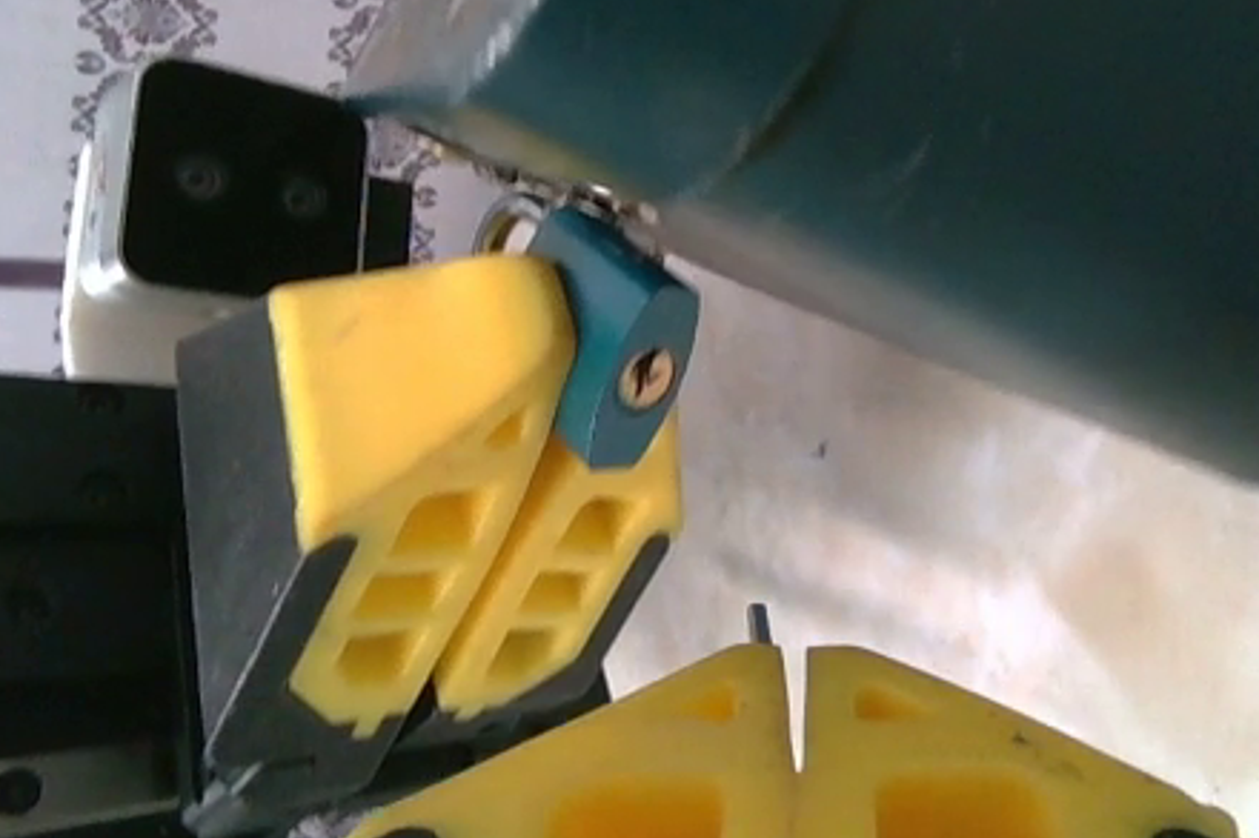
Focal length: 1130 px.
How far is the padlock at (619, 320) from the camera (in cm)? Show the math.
True size ~ 3.0 cm
Edges: (606, 221), (639, 459)
Size in pixels = sqrt((639 - 606)**2 + (459 - 221)**2) = 240 px
Distance = focal length * true size / size in pixels = 1130 * 3.0 / 240 = 14.1 cm
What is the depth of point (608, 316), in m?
0.13
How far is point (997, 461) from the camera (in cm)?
20.8
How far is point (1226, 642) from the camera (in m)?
0.16
